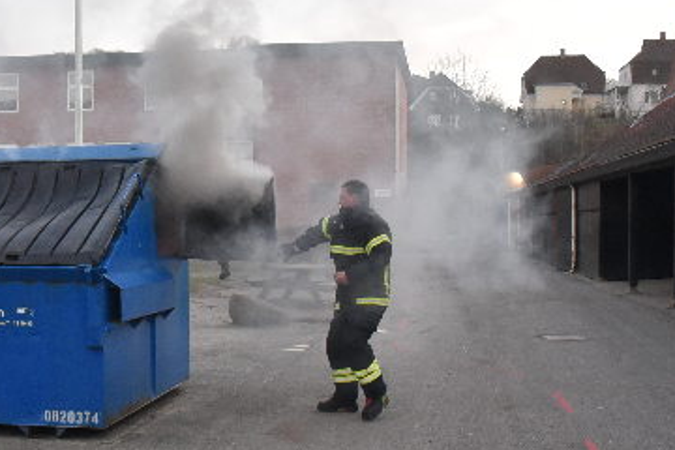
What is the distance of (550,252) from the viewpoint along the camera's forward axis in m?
26.8

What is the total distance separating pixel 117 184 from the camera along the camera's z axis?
6856mm

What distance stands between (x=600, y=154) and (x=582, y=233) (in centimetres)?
180

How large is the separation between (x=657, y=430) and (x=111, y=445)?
11.9 ft

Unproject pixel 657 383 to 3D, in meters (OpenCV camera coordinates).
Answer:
(2.71, 1.36, 8.91)

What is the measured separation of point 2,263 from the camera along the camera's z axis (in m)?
6.20

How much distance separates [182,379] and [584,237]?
16007 mm

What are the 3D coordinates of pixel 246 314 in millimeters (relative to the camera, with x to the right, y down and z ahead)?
(-1202, 1172, 13053)

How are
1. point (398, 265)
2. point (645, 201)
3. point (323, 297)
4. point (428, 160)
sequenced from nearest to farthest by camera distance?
point (323, 297) → point (645, 201) → point (398, 265) → point (428, 160)

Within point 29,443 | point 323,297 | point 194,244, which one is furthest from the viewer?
point 323,297

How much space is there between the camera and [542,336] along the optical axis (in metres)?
12.3

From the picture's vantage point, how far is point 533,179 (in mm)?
32825

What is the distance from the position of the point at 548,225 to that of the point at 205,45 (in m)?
20.4

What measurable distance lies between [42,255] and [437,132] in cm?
2888

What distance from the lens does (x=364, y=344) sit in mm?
7158

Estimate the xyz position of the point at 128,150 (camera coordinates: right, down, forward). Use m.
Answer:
(-1.51, -0.53, 7.07)

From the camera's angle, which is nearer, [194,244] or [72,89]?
[194,244]

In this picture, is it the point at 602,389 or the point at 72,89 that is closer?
the point at 602,389

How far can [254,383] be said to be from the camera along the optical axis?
862 cm

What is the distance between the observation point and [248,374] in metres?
9.14

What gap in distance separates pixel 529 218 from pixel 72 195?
79.9 ft

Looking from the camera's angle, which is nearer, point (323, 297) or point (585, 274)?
point (323, 297)

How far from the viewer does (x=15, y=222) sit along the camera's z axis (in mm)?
6627
